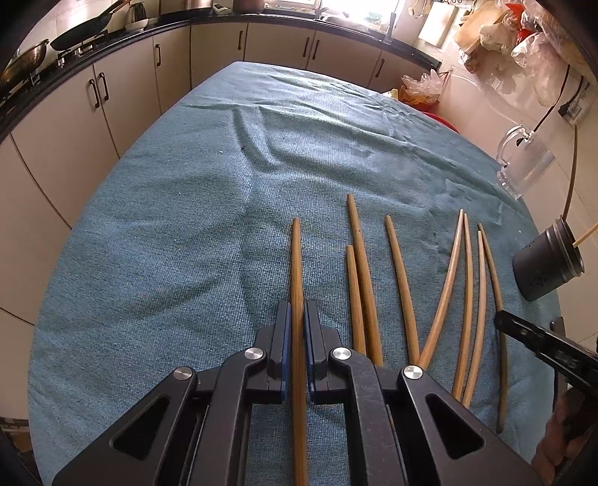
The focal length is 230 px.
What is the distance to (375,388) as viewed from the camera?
6.0cm

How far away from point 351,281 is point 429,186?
0.169 metres

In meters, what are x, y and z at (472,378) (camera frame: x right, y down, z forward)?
(0.138, 0.102, 0.119)

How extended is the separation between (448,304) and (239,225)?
0.170 m

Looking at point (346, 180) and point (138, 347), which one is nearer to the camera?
point (138, 347)

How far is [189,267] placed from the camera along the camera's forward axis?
128 millimetres

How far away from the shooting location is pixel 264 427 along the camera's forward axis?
9.3 centimetres

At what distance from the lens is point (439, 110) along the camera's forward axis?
0.847m

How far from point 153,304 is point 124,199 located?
0.091m

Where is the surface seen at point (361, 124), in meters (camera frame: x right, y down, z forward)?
(0.084, -0.162, 0.259)

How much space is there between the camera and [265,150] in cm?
19.3

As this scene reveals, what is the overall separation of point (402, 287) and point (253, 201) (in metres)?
0.122

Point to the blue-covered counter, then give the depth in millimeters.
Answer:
(168, 243), 132 millimeters

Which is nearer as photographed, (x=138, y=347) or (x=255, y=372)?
(x=255, y=372)

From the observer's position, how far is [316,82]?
31.6 cm

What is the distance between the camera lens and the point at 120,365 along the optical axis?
0.088m

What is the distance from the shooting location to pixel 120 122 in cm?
64.5

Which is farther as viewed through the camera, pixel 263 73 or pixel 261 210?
pixel 263 73
